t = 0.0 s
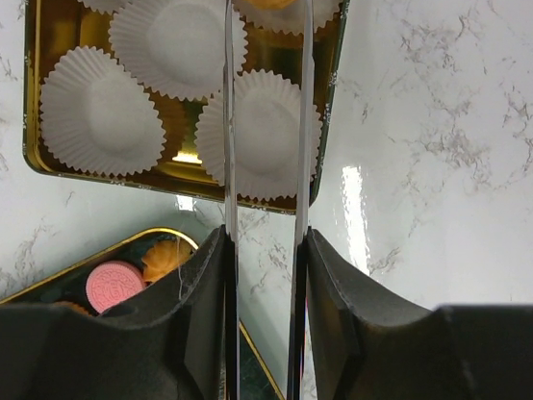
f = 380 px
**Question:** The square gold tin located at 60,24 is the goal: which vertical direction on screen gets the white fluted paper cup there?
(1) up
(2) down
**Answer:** (1) up

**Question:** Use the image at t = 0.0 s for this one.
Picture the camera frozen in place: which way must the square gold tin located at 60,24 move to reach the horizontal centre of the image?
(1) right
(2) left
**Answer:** (1) right

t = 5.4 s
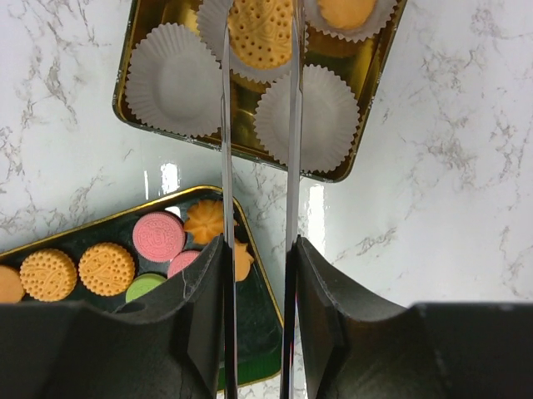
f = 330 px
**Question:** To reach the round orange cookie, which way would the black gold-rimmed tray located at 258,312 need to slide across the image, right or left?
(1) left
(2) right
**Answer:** (1) left

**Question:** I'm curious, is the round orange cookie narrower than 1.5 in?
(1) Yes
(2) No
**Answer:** (2) No

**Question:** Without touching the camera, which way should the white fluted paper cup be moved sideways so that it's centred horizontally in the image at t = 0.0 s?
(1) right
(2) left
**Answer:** (1) right

